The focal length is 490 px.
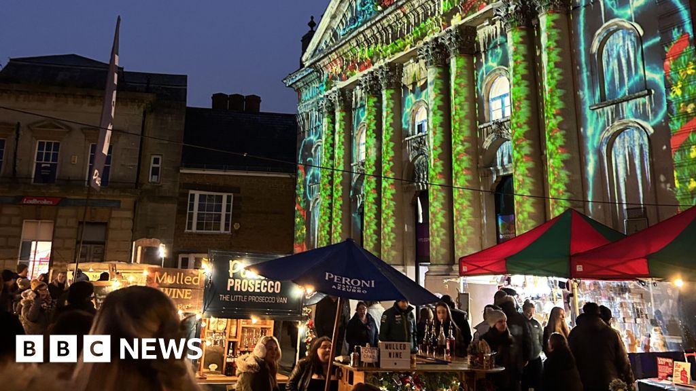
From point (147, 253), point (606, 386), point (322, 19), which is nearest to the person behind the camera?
point (606, 386)

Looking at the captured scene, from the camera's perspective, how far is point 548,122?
15273mm

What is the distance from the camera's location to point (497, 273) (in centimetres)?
1057

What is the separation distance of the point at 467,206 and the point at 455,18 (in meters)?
7.41

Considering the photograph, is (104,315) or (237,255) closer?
(104,315)

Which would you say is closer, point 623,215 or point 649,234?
point 649,234

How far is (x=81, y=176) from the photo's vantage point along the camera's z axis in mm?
25250

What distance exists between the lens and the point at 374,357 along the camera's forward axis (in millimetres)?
6820

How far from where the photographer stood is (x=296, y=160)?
32.0 metres

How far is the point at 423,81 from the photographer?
21.8m

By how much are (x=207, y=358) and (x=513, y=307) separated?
5.24m

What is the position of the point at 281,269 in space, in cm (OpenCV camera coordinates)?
(-88, 97, 648)

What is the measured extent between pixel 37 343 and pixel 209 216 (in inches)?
1053

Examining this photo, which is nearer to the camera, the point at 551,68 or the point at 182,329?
the point at 182,329

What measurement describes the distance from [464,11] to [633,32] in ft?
21.5

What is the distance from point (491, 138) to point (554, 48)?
382 cm

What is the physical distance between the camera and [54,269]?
23672 mm

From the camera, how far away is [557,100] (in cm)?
1517

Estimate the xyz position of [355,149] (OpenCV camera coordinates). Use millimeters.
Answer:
(370, -2379, 25609)

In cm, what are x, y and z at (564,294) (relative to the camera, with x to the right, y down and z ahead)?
(548, 252, 1251)

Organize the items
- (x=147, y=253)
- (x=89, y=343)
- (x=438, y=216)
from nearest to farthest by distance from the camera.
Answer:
(x=89, y=343), (x=147, y=253), (x=438, y=216)

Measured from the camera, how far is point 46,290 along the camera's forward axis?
8461 millimetres

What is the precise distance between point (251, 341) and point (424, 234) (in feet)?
48.7
